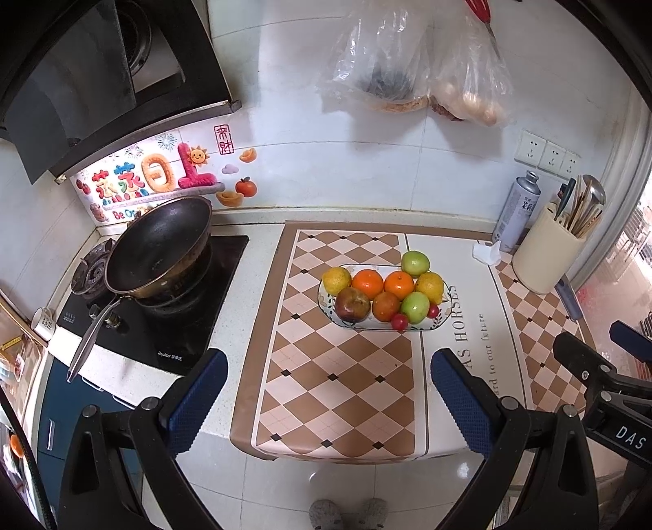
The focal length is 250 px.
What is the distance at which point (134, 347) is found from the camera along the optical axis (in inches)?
17.17

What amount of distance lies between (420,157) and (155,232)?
2.299 feet

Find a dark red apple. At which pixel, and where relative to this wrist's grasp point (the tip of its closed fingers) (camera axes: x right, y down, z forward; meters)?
[353, 305], offset (0.044, 0.015, 0.303)

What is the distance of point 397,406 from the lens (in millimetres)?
371

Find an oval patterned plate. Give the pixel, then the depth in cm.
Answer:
(326,304), 48.9 cm

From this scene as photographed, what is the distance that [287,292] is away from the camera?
534 mm

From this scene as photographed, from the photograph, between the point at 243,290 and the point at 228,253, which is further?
the point at 228,253

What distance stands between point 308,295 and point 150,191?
61.3cm

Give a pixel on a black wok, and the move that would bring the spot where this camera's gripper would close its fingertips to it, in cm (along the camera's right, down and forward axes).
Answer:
[160, 249], offset (-44.1, -10.7, 41.7)

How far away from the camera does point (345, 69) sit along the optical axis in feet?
0.914

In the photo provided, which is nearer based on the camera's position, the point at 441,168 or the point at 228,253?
the point at 441,168

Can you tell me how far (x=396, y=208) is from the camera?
64.1cm

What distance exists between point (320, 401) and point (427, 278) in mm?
303

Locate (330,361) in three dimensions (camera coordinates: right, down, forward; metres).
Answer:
(0.004, 0.151, 0.432)

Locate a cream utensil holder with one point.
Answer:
(544, 255)

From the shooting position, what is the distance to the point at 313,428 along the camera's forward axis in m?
0.354

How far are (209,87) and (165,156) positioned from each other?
305 mm

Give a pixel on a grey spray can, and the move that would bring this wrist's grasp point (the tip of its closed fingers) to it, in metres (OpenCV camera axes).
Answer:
(516, 212), offset (0.491, -0.202, 0.367)

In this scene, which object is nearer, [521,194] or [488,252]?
[521,194]

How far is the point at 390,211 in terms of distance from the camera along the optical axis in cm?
63.9

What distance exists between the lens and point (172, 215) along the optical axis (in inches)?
21.66

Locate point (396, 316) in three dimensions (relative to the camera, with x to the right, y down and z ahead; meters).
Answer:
(0.122, 0.071, 0.430)
